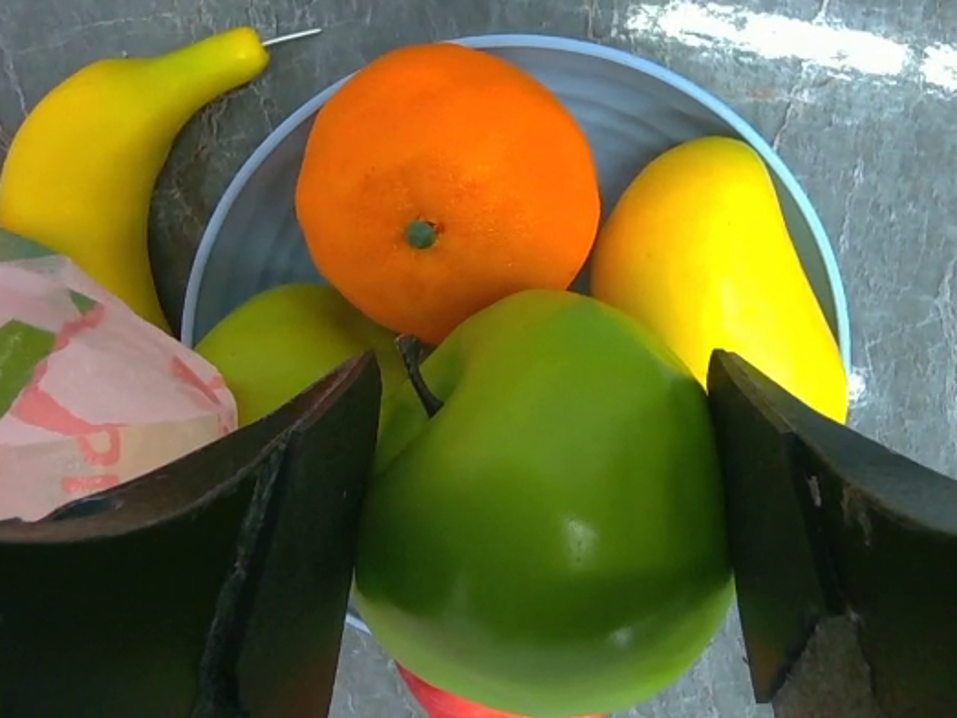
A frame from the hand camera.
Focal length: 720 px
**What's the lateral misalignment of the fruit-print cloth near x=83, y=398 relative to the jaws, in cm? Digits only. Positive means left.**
8

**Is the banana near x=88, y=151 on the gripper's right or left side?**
left

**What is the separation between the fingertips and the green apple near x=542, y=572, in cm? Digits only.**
5

